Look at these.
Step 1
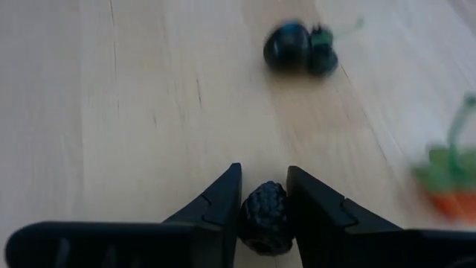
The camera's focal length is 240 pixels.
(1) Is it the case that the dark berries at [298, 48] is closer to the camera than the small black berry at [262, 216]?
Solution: No
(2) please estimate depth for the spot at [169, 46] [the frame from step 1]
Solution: Depth: 12.7 cm.
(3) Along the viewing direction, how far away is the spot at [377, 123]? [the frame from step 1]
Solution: The depth is 12.1 cm.
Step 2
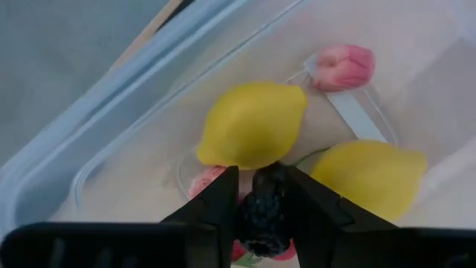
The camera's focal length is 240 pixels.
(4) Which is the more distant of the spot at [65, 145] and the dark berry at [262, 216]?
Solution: That would be the spot at [65, 145].
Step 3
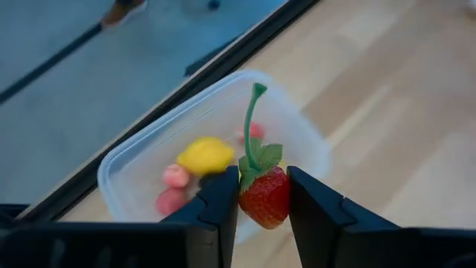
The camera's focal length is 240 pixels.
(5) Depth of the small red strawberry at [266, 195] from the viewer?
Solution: The small red strawberry at [266, 195] sits about 9.3 cm away.
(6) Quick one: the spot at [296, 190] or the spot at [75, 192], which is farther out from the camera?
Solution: The spot at [75, 192], it's more distant.
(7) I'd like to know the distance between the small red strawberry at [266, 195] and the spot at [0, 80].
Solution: They're about 186.1 cm apart.
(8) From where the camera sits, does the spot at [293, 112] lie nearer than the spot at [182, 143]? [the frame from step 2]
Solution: Yes
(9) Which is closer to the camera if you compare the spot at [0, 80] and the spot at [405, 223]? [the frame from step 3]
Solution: That would be the spot at [405, 223].
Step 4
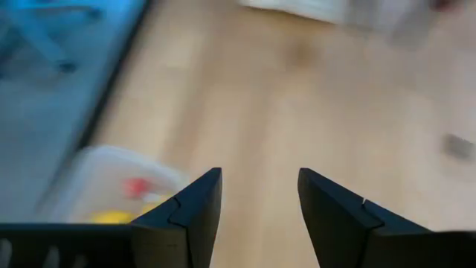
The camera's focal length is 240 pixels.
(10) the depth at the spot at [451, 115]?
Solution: It's 36.6 cm away.
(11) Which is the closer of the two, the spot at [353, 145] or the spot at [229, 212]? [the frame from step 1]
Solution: The closer one is the spot at [229, 212].
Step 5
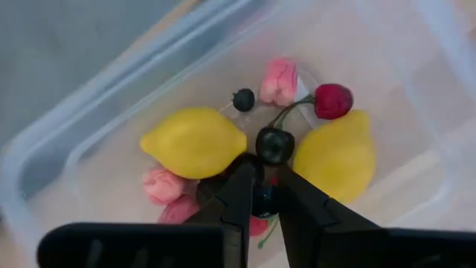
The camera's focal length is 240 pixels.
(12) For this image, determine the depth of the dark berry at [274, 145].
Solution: 15.3 cm or so.
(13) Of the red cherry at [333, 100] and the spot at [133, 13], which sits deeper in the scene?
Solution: The spot at [133, 13] lies farther out.
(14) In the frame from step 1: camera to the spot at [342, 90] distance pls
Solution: I'd estimate 12.6 cm.
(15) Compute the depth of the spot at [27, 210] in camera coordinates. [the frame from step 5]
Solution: Roughly 19.6 cm from the viewpoint.
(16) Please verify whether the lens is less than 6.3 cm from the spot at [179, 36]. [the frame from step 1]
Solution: No
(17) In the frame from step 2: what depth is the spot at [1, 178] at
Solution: I'd say 16.9 cm.
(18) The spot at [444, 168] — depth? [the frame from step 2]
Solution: Estimated at 12.7 cm.
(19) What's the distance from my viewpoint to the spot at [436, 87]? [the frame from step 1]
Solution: About 13.0 cm from the camera.
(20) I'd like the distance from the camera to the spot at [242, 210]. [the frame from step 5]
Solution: About 6.7 cm.
